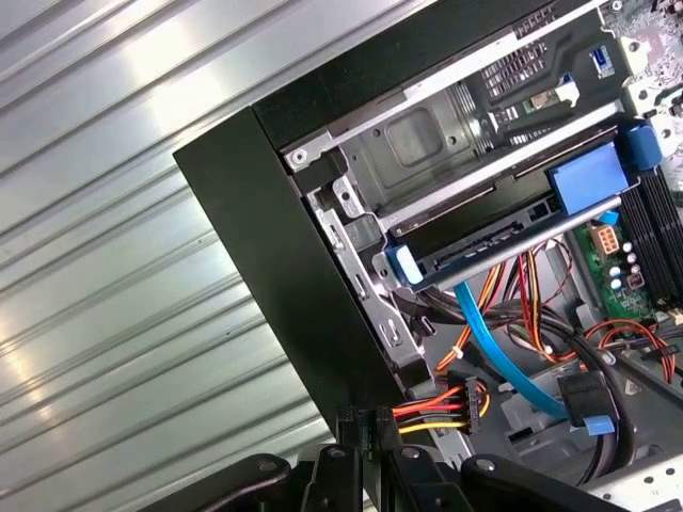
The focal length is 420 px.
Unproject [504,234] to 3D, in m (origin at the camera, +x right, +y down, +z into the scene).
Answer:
(0.070, -0.012, 0.180)

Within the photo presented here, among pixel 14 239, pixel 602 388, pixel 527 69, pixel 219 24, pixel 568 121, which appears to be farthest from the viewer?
pixel 14 239

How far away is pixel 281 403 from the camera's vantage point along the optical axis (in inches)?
14.54

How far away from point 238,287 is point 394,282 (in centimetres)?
20.3

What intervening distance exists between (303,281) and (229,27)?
246 millimetres

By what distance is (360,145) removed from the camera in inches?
12.53

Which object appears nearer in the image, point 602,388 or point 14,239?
point 602,388

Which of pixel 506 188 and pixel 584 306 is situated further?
pixel 584 306

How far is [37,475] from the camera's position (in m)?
0.39

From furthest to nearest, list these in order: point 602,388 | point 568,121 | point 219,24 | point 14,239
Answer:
point 14,239, point 219,24, point 568,121, point 602,388

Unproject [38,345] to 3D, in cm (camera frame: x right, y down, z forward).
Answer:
(-26.5, 7.3, 36.6)

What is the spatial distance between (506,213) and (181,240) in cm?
26.1

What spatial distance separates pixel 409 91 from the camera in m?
0.16

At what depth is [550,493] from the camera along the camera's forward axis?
0.09 meters

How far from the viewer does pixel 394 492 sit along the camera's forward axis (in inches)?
3.91

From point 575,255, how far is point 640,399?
109 mm

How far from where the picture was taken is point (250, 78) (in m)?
0.32

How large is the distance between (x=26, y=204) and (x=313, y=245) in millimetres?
311

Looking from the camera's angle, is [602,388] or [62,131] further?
[62,131]

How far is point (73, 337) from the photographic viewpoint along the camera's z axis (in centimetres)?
36.3

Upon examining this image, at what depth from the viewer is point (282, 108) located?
0.15 meters

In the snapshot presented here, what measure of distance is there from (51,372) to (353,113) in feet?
1.22

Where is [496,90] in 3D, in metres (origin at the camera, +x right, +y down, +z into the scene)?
(0.103, -0.114, 0.277)
